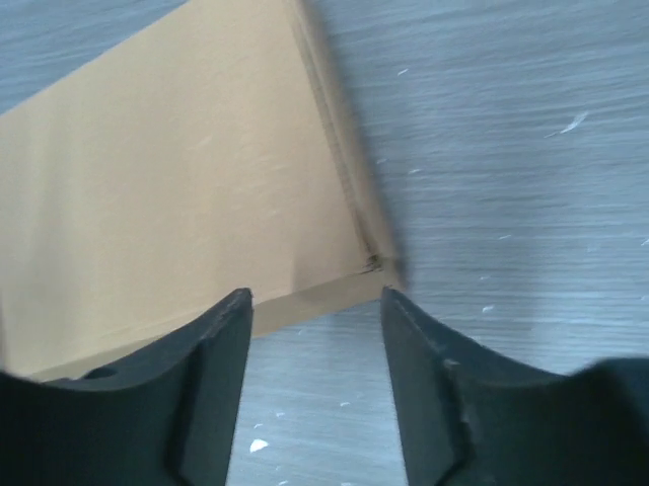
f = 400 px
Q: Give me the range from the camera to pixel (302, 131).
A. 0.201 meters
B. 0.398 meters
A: A. 0.201 meters
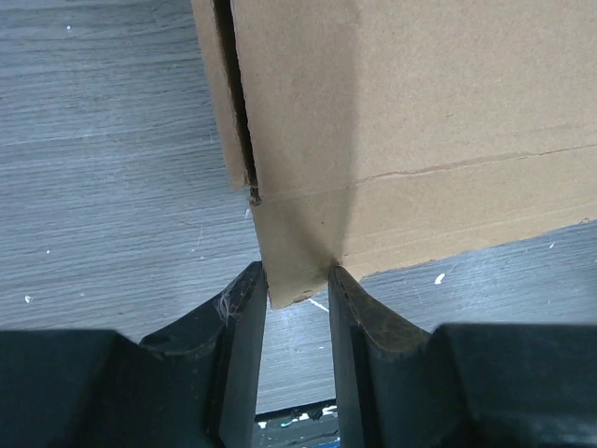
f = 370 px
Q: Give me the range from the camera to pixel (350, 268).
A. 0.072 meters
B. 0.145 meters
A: B. 0.145 meters
